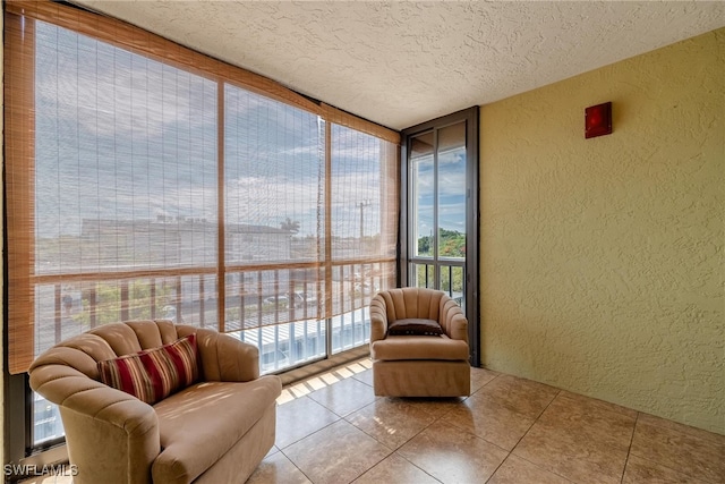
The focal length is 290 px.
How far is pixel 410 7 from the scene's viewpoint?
1694 mm

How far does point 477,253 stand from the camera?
3.04m

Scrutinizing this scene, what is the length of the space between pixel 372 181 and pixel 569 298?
2223 mm

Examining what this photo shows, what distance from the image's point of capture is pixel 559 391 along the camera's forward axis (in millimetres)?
2500

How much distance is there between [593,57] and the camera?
2184mm

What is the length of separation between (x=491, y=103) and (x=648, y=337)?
2.37 m

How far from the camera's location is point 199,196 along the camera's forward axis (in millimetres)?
2141

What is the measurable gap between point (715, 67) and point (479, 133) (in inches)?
61.5

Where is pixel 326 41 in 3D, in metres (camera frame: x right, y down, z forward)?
(-0.24, -1.36, 1.99)

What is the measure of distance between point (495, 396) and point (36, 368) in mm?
2887

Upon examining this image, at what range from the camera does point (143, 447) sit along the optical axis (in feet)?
3.70

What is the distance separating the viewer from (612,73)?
228 cm

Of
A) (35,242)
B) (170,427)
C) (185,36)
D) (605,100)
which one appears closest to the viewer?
(170,427)

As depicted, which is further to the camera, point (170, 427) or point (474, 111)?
point (474, 111)

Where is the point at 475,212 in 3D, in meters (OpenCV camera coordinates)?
(1.16, -0.30, 3.04)

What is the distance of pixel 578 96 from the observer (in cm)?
244

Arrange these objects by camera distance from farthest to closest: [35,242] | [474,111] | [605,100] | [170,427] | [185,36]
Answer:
1. [474,111]
2. [605,100]
3. [185,36]
4. [35,242]
5. [170,427]

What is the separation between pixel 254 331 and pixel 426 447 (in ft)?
5.20

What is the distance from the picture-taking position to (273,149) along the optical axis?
2.53 metres

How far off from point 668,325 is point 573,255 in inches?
28.9

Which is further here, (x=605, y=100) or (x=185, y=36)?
(x=605, y=100)

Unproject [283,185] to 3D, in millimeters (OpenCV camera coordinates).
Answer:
(-698, -502, 2607)
